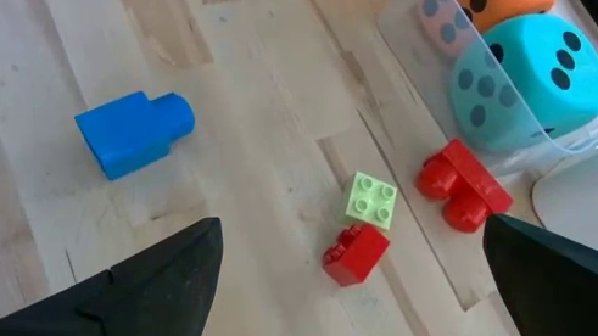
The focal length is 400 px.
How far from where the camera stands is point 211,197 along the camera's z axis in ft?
0.829

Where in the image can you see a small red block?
(355,252)

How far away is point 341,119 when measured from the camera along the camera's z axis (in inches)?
11.80

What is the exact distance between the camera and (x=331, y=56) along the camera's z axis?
0.318 m

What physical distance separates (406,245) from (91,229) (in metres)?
0.199

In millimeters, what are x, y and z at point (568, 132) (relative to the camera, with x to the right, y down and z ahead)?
(198, -26, 276)

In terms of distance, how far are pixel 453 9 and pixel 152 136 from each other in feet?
0.691

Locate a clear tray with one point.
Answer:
(425, 39)

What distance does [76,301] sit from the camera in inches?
2.56

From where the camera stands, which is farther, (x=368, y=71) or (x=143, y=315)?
(x=368, y=71)

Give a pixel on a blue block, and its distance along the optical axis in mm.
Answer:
(134, 132), 223 mm

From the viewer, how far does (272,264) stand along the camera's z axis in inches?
9.76

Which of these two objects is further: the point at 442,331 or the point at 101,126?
the point at 442,331

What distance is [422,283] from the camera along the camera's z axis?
27.0cm

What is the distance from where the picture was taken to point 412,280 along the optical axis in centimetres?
26.9

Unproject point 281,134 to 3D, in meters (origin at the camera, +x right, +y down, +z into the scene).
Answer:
(-0.011, -0.024, 0.282)

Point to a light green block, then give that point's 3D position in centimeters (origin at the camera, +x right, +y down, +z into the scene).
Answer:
(373, 199), at (5.0, 2.1, 26.1)

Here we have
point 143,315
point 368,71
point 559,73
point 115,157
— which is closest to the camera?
point 143,315

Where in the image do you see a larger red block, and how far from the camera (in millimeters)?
[462,185], 278 millimeters

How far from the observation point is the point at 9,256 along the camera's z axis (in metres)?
0.214

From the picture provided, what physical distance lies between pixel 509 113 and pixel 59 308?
272 millimetres

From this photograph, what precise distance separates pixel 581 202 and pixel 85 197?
333 mm
